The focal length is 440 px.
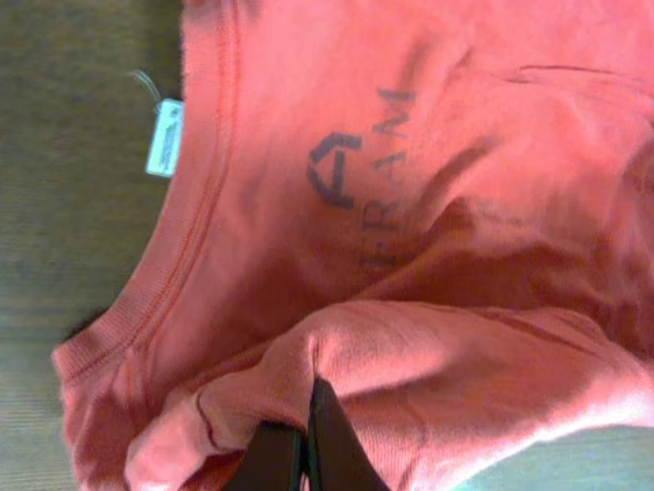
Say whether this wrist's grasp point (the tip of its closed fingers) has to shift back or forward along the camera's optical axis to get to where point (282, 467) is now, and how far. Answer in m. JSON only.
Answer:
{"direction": "back", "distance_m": 0.035}

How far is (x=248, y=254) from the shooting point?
0.693ft

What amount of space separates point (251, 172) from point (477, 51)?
0.147m

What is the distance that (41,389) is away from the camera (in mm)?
184

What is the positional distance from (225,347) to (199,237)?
54 mm

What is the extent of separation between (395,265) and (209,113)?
12.5 centimetres

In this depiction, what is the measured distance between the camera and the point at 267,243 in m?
0.216

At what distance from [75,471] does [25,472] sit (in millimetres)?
23

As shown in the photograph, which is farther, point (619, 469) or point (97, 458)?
point (619, 469)

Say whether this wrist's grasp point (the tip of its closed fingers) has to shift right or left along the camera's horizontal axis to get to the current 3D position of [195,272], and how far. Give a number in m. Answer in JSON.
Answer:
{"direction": "left", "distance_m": 0.055}

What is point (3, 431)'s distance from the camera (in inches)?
7.07

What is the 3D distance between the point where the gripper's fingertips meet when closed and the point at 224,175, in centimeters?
13.1

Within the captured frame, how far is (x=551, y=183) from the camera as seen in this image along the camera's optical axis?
0.279m

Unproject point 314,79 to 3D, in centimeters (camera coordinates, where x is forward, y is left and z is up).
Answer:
(21.6, 0.7, 8.1)

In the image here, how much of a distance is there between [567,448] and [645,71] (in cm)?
26.2

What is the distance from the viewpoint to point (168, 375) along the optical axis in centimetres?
19.9

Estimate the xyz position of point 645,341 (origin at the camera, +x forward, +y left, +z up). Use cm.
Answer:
(29.3, -20.7, -6.2)

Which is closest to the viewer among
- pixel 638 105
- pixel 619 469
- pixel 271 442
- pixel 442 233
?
pixel 271 442

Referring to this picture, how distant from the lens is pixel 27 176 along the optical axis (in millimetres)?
175

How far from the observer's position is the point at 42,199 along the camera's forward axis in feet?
0.585

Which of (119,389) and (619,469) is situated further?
(619,469)

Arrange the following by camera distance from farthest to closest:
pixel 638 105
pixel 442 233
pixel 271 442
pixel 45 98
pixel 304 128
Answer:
pixel 638 105, pixel 442 233, pixel 304 128, pixel 45 98, pixel 271 442

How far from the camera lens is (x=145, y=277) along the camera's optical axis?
0.630 ft

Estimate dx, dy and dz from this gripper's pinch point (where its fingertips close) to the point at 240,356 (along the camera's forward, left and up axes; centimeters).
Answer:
(11.5, 3.7, -1.9)

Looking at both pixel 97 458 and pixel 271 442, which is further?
pixel 97 458

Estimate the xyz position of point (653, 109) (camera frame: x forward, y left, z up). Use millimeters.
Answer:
(300, -216, 90)

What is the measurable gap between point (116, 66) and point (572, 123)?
0.853ft
